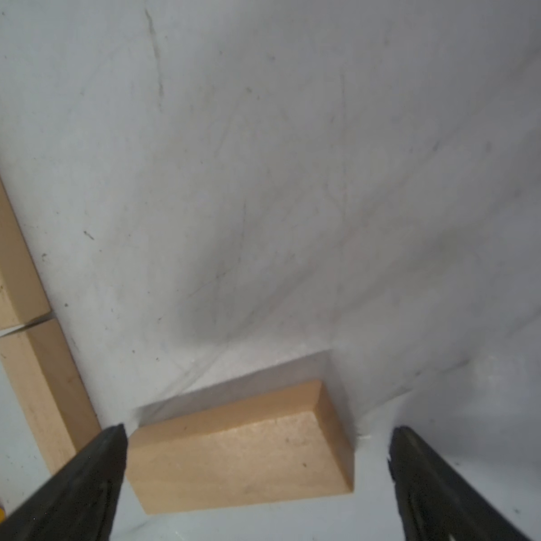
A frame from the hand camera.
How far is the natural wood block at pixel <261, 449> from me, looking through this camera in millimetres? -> 98
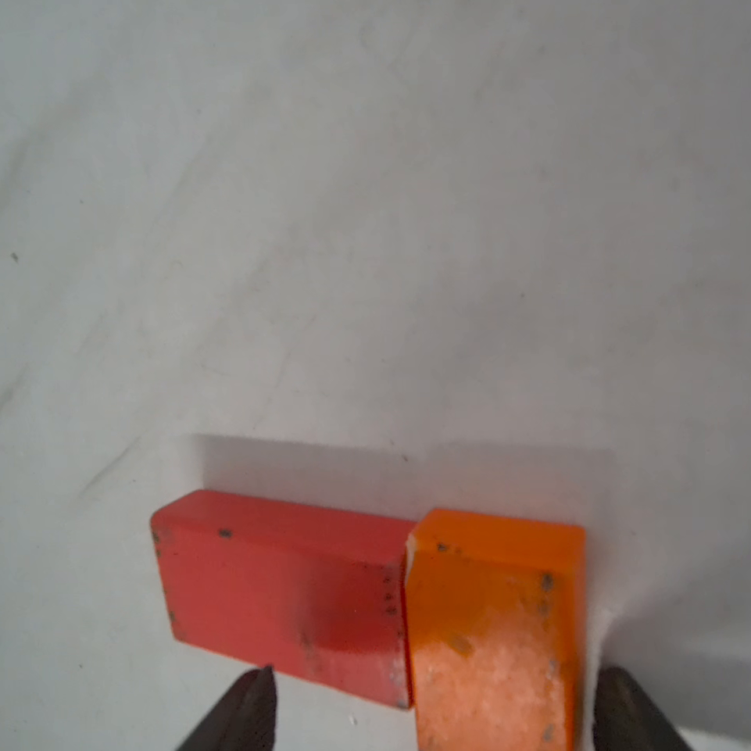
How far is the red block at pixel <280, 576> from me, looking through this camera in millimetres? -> 100
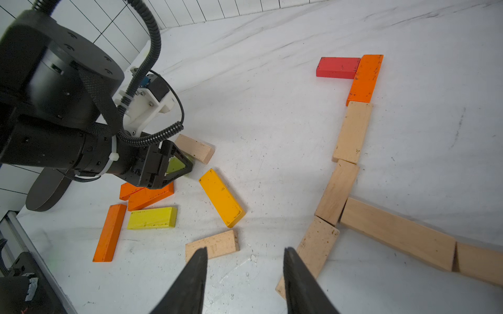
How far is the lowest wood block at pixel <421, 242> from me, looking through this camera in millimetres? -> 168
